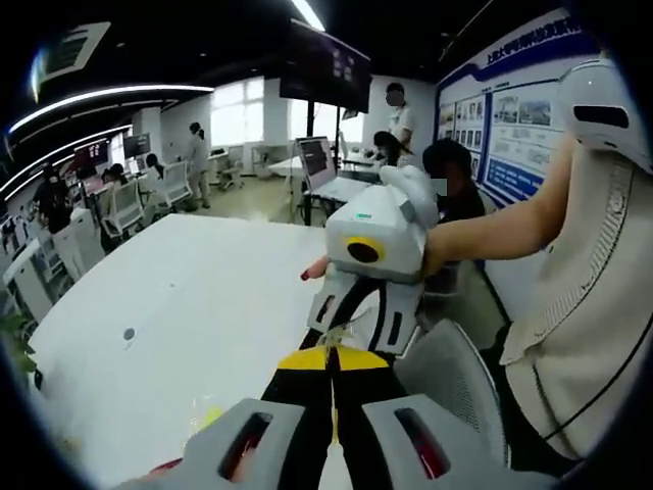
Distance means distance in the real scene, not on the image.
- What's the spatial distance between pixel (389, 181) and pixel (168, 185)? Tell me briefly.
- About 317cm, straight-line.
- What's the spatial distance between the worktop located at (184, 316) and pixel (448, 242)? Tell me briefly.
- About 56cm, straight-line.
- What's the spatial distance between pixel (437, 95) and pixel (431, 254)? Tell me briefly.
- About 471cm, straight-line.
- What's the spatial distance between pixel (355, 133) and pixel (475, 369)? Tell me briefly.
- About 468cm, straight-line.
